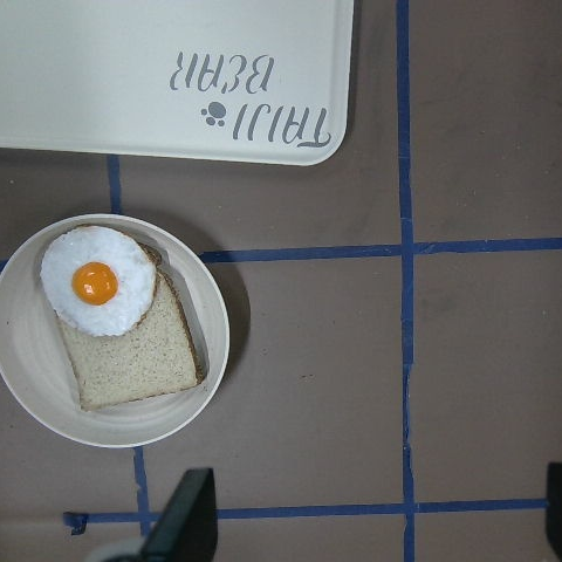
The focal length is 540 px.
<question>If a list named the egg @ 96,272 as the bulky one and the plate @ 32,357 as the compact one, would the list contain an error?</question>
<answer>yes</answer>
<question>Which would be less likely to stick out past the edges of a small coaster if placed on it, the egg @ 96,272 or the plate @ 32,357?</question>
<answer>the egg</answer>
<question>If the photo is cropped starting at the lower edge, would the egg @ 96,272 be removed before the bread @ 141,363?</question>
<answer>no</answer>
<question>If you covered the half of the photo that does show the plate @ 32,357, which half would stay visible, left or right?</question>
<answer>right</answer>
